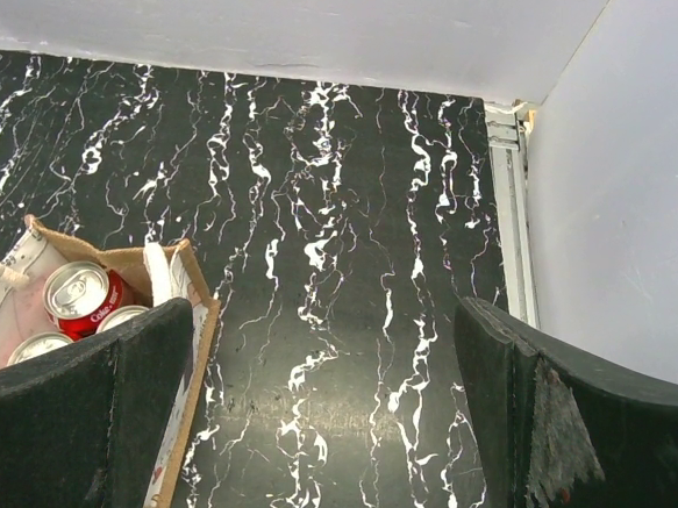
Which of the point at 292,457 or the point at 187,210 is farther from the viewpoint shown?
the point at 187,210

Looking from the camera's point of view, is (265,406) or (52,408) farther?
(265,406)

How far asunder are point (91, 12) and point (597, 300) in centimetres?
73.3

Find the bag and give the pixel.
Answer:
(199, 341)

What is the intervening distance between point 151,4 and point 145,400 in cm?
64.5

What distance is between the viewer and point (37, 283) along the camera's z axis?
39.8 cm

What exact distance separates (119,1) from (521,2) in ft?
1.72

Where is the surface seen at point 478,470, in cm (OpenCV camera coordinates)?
(14.3, 22.1, 46.1)

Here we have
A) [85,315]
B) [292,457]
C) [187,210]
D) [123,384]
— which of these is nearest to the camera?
[123,384]

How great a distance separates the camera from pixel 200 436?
457 millimetres

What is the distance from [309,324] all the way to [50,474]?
1.440 ft

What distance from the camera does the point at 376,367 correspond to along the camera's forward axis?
501 mm

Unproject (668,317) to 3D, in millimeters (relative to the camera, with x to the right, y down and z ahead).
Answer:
(281, 54, 380)

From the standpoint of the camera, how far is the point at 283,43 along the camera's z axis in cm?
64.5

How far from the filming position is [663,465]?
59 millimetres

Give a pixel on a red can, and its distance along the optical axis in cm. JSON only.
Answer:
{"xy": [78, 294], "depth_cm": 39.5}

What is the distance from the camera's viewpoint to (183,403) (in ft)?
1.47

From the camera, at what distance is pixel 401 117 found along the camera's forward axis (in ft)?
2.19

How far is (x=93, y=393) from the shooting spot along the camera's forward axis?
9.3cm
